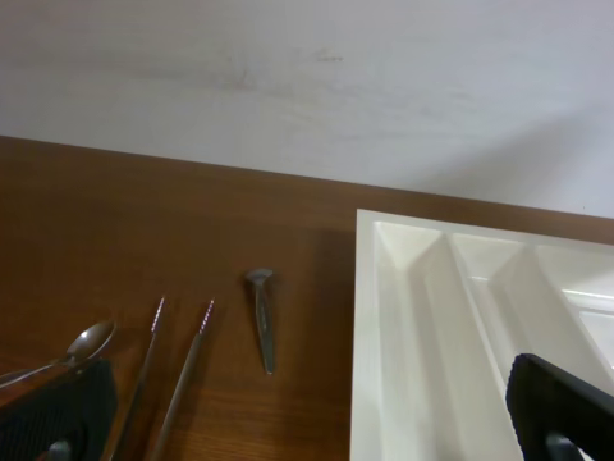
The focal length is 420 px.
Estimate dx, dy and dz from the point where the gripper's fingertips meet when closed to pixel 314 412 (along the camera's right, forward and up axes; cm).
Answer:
(0.4, 18.0, -8.7)

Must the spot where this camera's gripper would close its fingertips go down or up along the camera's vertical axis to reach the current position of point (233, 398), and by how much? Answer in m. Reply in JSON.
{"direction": "down", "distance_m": 0.079}

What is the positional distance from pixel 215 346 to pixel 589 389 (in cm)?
27.8

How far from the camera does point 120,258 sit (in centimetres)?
40.2

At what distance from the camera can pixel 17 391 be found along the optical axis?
26.9 cm

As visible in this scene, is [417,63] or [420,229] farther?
[417,63]

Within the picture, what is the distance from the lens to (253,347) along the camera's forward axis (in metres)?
0.319

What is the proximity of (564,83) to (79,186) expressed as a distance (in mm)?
631

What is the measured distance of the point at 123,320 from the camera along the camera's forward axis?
13.01 inches

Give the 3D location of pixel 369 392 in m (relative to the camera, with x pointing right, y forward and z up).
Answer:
(0.035, 0.231, -0.091)

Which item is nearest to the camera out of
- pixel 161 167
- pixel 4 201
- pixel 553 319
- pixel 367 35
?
pixel 553 319

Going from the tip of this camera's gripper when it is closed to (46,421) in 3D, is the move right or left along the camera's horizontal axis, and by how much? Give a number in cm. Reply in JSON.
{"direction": "left", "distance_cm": 4.6}

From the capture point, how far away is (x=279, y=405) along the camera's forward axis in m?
0.277

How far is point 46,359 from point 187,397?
0.349 ft

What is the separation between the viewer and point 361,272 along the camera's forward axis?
0.331 m

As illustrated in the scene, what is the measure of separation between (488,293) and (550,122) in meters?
0.293

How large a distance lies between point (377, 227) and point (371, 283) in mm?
108

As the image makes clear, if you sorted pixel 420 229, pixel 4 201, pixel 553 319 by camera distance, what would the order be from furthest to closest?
pixel 4 201 > pixel 420 229 > pixel 553 319

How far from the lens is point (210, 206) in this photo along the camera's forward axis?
1.667 ft

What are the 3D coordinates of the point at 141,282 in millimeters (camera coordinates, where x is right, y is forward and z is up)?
(-148, 373, -46)

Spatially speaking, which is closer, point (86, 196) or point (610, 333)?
point (610, 333)

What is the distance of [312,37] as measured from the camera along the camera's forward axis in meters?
0.531

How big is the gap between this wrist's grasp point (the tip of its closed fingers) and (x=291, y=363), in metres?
0.225

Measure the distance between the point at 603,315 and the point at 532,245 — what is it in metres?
0.087

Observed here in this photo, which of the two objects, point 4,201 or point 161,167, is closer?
point 4,201

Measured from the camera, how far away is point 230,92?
1.887 ft

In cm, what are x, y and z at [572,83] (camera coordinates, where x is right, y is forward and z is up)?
(34.3, 52.5, 18.9)
